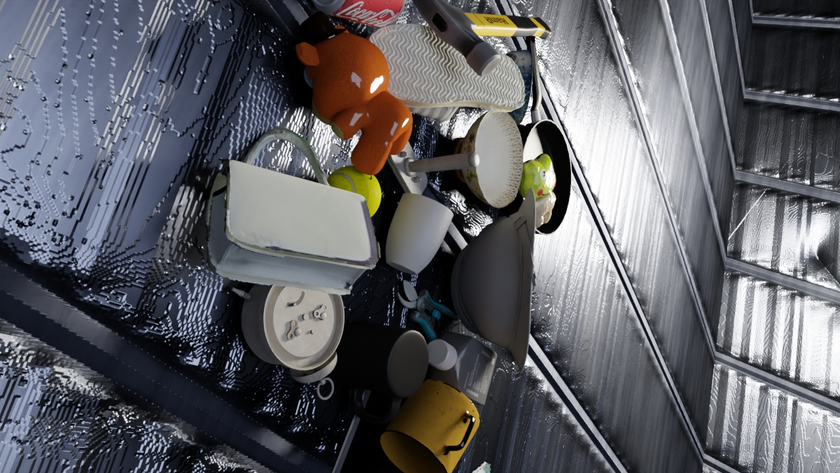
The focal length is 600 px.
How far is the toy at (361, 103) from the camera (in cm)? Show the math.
Edge pixels: (302, 22), (399, 151)
Actual size ≈ 17.6 cm
Apparent size = √((399 − 302)² + (151 − 22)²) = 161 px
Depth = focal length × actual size / apparent size = 600 × 17.6 / 161 = 65.6 cm
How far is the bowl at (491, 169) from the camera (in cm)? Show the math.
Edge pixels: (491, 111), (492, 206)
Actual size ≈ 14.3 cm
Apparent size = √((492 − 491)² + (206 − 111)²) = 95 px
Depth = focal length × actual size / apparent size = 600 × 14.3 / 95 = 90.3 cm
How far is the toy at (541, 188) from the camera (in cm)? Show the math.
Edge pixels: (540, 154), (538, 227)
Actual size ≈ 12.0 cm
Apparent size = √((540 − 538)² + (227 − 154)²) = 73 px
Depth = focal length × actual size / apparent size = 600 × 12.0 / 73 = 98.6 cm
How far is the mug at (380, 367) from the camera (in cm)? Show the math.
Edge pixels: (380, 324), (380, 423)
Actual size ≈ 11.7 cm
Apparent size = 423 − 324 = 99 px
Depth = focal length × actual size / apparent size = 600 × 11.7 / 99 = 70.9 cm
